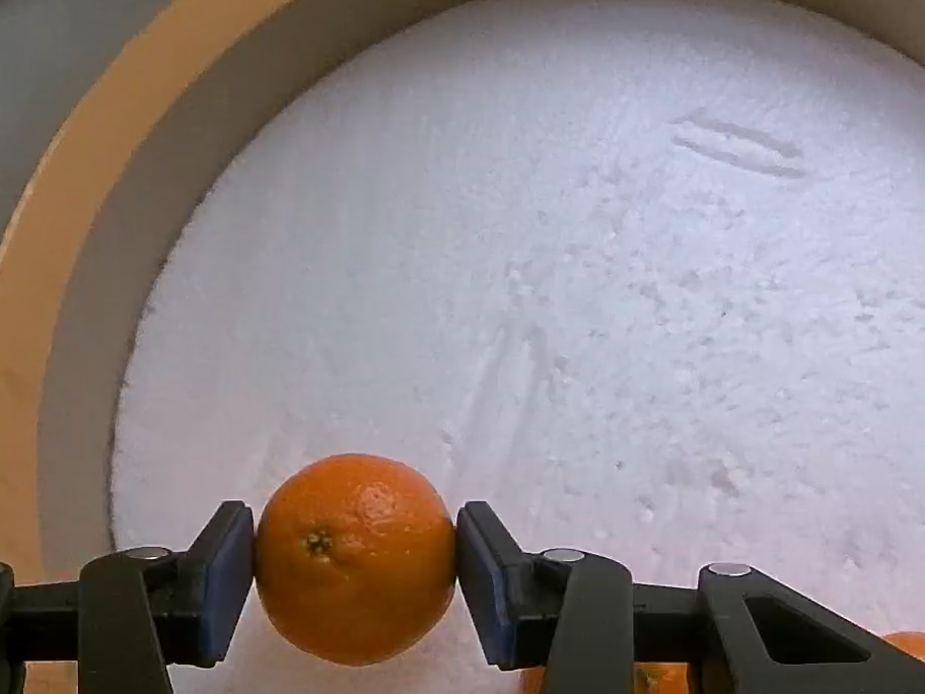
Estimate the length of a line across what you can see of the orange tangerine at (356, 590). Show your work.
Actual size ≈ 3.8 cm
Edge pixels: (356, 454), (356, 667)
Size in pixels = 667 - 454 = 213 px
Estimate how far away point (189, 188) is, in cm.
23.7
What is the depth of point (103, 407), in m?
0.219
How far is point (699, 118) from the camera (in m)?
0.227
